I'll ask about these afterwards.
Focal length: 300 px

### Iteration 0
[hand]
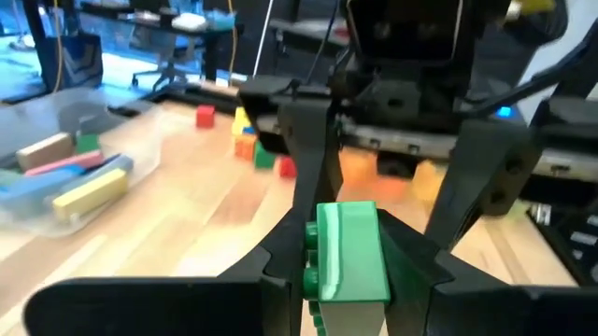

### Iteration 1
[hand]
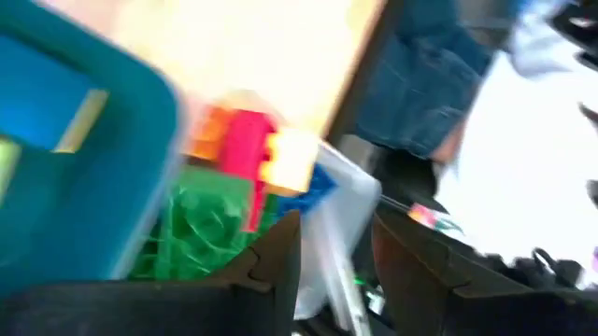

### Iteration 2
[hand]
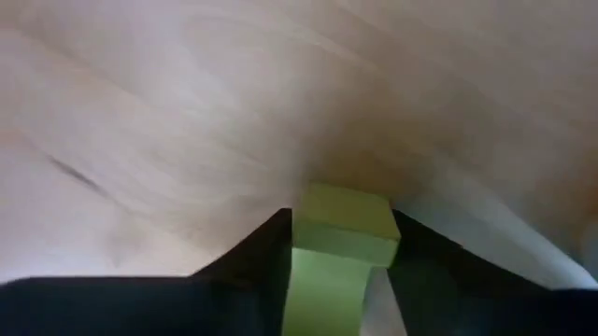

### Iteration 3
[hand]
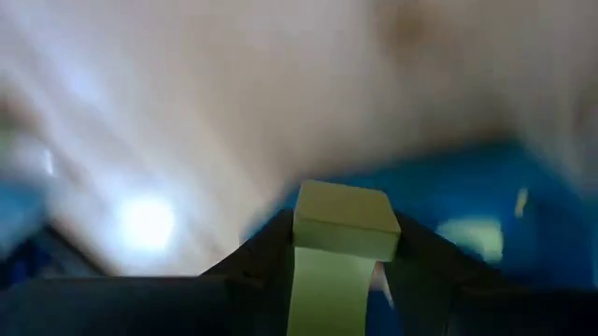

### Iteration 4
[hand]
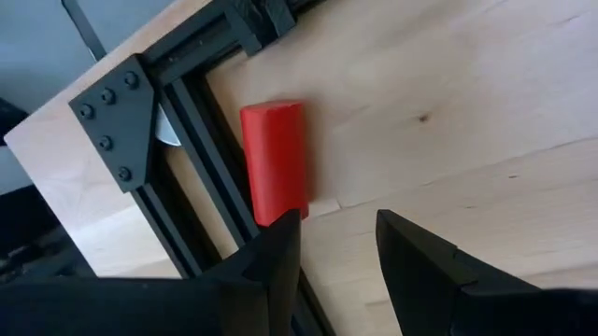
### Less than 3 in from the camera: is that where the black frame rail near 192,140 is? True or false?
false

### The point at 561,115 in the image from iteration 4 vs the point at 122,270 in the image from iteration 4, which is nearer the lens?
point at 561,115 in the image from iteration 4

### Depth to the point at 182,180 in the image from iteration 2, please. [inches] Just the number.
4.5

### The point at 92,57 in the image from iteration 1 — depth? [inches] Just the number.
4.5

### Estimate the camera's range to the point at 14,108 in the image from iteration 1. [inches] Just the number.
3.9

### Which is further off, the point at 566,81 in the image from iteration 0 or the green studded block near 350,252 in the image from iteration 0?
point at 566,81 in the image from iteration 0

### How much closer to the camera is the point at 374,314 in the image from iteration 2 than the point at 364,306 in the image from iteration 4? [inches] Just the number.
2.5

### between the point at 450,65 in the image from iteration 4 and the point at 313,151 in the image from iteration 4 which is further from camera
point at 313,151 in the image from iteration 4

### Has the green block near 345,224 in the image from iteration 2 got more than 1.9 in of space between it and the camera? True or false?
true

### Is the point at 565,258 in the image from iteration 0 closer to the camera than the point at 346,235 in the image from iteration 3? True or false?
false

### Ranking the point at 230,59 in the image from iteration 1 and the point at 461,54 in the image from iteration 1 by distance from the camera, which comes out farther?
point at 461,54 in the image from iteration 1

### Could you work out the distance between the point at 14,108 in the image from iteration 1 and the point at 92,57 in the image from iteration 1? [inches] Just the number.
1.2

